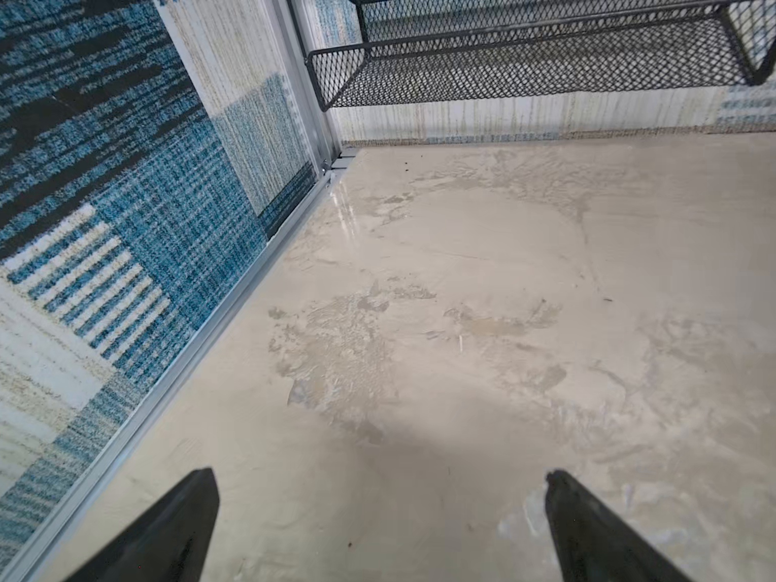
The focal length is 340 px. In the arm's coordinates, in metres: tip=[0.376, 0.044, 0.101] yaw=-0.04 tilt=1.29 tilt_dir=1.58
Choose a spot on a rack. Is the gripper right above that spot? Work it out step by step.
Rack: at (438, 49)
Spot straight below the gripper: (409, 562)
Offset right in the picture ≈ 0.072 m
Offset up in the picture ≈ 0.364 m
Picture right, in the arm's axes = (cos(yaw), sin(yaw)) = (cos(-0.04), sin(-0.04)) = (0.999, -0.040)
Picture up, in the arm's axes = (-sin(yaw), cos(yaw)) = (0.040, 0.999)
Move = offset right × picture right + offset up × picture up = 0.072 × (0.999, -0.040) + 0.364 × (0.040, 0.999) = (0.086, 0.361) m
Goal = tip + move = (0.376, 0.044) + (0.086, 0.361) = (0.462, 0.405) m
Distance to move = √(0.086² + 0.361²) = 0.371 m
Lined up (within 0.02 m)? 0.371 ≥ 0.02, so no
